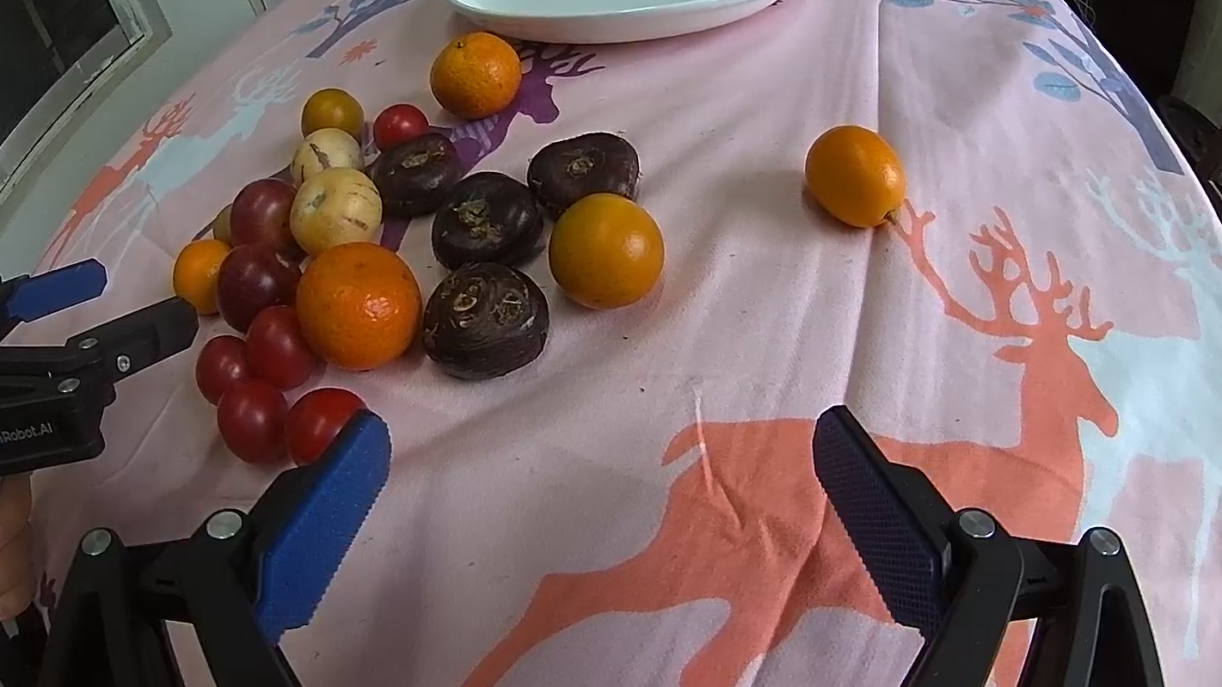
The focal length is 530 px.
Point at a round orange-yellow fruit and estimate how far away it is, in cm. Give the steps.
Position in the image: (607, 242)
Endpoints: (549, 250), (664, 250)
Apparent size = 664 − 549 = 115 px
Physical size ≈ 3.7 cm
Depth = focal length × physical size / apparent size = 530 × 3.7 / 115 = 17.1 cm
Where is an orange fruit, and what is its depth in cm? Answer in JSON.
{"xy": [359, 304], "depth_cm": 15.7}
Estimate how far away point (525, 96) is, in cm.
27.2
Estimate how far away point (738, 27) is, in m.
0.29
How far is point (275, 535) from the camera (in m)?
0.06
